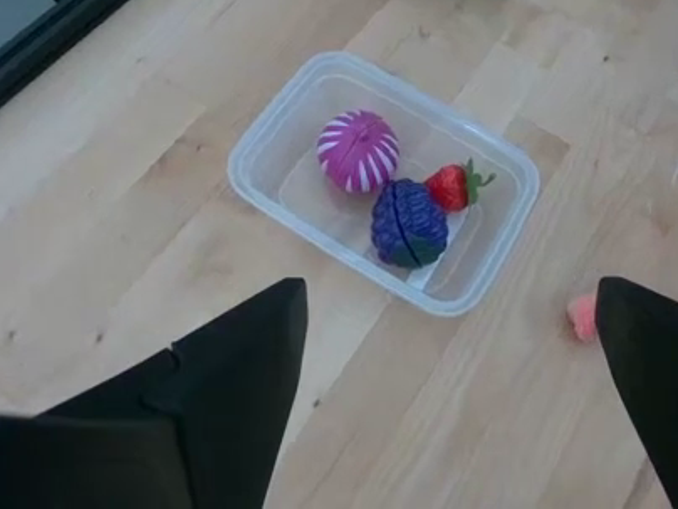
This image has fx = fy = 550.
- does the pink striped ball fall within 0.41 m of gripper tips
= Yes.
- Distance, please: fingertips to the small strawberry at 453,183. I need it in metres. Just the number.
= 0.255
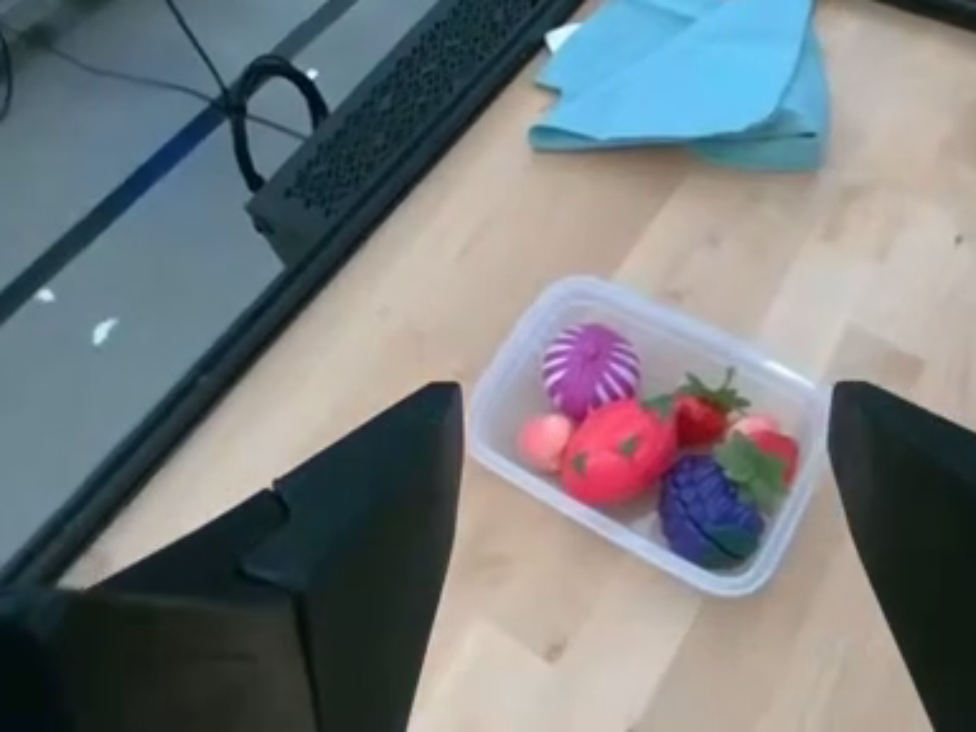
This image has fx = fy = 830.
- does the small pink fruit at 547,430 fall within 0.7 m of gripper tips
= Yes.
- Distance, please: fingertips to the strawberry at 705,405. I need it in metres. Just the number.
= 0.344
